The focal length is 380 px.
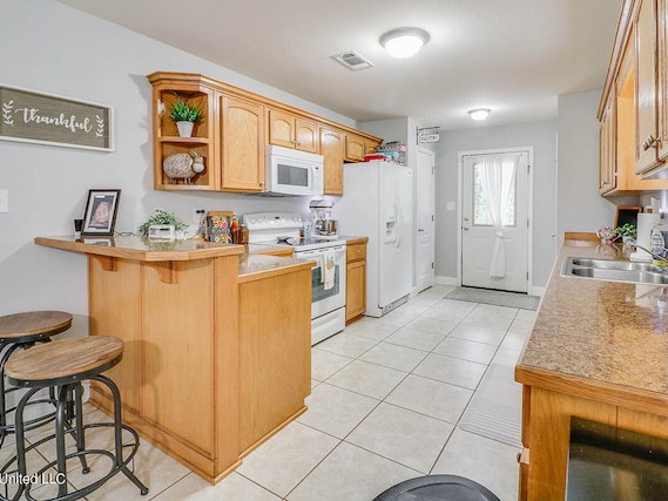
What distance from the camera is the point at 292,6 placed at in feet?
7.49

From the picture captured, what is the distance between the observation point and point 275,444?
1.99m

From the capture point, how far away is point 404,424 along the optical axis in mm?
2166

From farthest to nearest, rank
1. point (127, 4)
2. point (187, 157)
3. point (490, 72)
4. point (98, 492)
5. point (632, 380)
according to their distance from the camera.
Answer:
point (490, 72) → point (187, 157) → point (127, 4) → point (98, 492) → point (632, 380)

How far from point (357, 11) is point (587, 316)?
7.02 ft

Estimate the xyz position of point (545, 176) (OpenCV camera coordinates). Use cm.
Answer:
(291, -102, 517)

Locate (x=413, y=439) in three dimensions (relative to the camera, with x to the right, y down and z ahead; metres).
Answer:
(0.43, 1.01, 2.02)

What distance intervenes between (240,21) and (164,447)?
2.57 meters

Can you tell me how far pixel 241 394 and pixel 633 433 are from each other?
154cm

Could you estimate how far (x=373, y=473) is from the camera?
1.76 metres

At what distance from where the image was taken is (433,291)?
18.4 feet

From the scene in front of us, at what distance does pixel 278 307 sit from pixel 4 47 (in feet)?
6.70

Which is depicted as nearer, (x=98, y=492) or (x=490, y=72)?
(x=98, y=492)

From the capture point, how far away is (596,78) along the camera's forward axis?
341cm

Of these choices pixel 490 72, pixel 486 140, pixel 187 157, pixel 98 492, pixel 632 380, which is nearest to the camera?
pixel 632 380

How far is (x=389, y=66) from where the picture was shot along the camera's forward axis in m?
3.19

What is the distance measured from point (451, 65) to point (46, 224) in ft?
10.4

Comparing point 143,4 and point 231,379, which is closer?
point 231,379

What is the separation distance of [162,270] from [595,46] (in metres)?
3.35

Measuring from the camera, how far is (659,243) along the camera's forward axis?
2.17 metres

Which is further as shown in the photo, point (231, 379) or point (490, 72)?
point (490, 72)

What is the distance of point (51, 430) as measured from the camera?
2.15m

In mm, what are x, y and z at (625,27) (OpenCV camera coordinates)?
(1395, -1069, 1797)
